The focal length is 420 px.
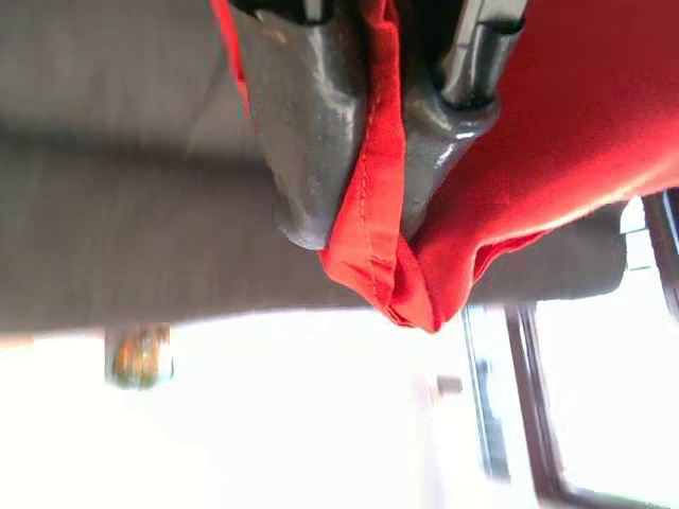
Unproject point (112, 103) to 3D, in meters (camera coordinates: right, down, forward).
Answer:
(-0.257, -0.168, 0.471)

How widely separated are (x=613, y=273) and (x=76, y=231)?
1.126m

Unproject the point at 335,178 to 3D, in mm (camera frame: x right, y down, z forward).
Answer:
(-1, -10, 60)

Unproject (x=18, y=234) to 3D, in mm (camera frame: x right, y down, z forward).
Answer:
(-325, -18, 421)

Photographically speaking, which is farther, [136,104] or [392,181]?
[136,104]

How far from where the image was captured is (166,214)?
0.486 metres

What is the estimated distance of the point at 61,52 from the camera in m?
0.433

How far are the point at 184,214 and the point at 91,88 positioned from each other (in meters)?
0.165

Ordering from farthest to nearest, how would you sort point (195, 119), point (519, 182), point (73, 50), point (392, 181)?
point (195, 119), point (73, 50), point (519, 182), point (392, 181)

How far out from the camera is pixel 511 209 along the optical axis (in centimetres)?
8.1

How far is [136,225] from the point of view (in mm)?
471

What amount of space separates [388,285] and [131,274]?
0.470 m

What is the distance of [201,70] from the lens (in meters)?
0.506

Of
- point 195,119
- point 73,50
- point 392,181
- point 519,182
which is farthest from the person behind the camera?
point 195,119

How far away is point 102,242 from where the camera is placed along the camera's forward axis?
17.95 inches

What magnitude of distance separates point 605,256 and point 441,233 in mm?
1094

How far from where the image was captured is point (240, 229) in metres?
0.534

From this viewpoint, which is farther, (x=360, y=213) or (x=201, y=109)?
(x=201, y=109)

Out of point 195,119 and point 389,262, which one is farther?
point 195,119

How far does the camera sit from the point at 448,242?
8.5 cm

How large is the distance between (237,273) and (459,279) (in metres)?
0.486

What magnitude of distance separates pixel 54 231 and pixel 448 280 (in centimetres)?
47.3

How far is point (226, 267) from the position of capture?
1.754ft
